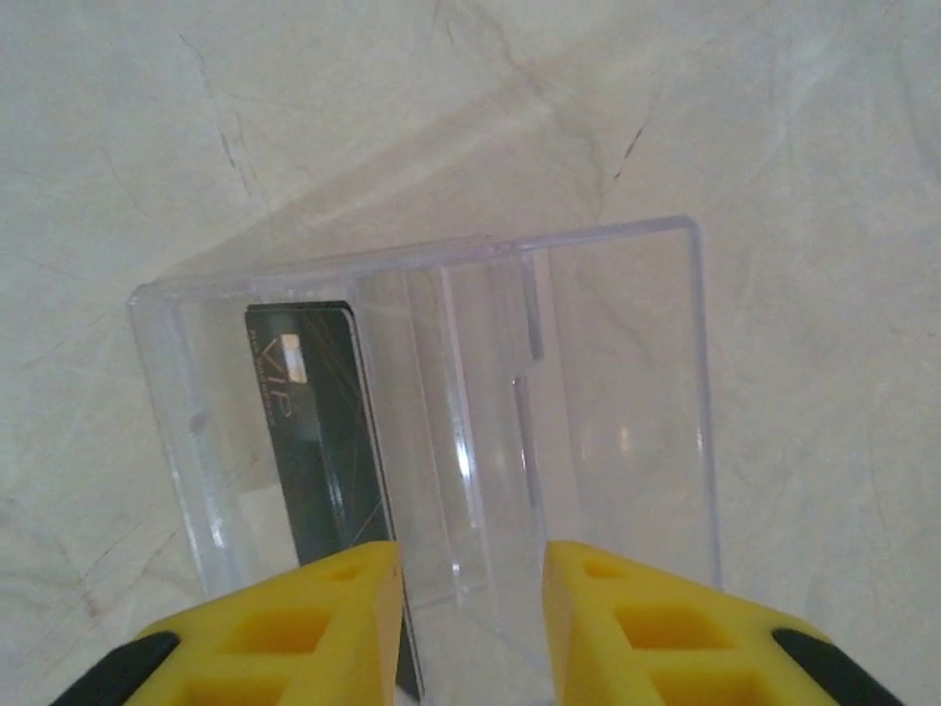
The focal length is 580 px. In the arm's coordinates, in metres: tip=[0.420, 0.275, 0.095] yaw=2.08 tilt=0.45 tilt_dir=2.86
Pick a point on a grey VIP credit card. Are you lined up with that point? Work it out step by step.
Grey VIP credit card: at (331, 433)
Where the gripper would land: (383, 441)
Error right in the picture ≈ -0.019 m
Error up in the picture ≈ 0.019 m
Picture right, in the arm's axes = (cos(yaw), sin(yaw)) = (cos(2.08), sin(2.08)) = (-0.487, 0.873)
Picture up, in the arm's axes = (-sin(yaw), cos(yaw)) = (-0.873, -0.487)
Move = error right × picture right + error up × picture up = -0.019 × (-0.487, 0.873) + 0.019 × (-0.873, -0.487) = (-0.007, -0.026) m
Goal = tip + move = (0.420, 0.275) + (-0.007, -0.026) = (0.413, 0.249) m
Distance to move = √((-0.007)² + (-0.026)²) = 0.027 m
Lined up (within 0.02 m)? 0.027 ≥ 0.02, so no
